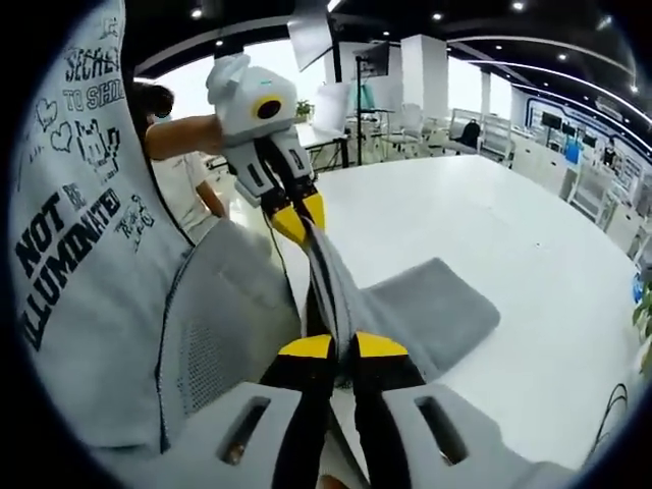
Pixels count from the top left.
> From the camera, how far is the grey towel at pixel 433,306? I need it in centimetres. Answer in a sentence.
Relative to the camera, the grey towel at pixel 433,306 sits at a depth of 30.5 cm.
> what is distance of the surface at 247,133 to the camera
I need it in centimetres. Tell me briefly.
The surface at 247,133 sits 17.8 cm from the camera.
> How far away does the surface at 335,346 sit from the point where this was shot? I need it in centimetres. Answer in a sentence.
Relative to the camera, the surface at 335,346 sits at a depth of 10.4 cm.
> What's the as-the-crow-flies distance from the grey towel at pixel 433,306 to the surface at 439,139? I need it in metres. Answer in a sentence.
Going straight from the grey towel at pixel 433,306 to the surface at 439,139 covers 3.723 m.
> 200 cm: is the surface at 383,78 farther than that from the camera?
yes
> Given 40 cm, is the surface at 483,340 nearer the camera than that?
yes
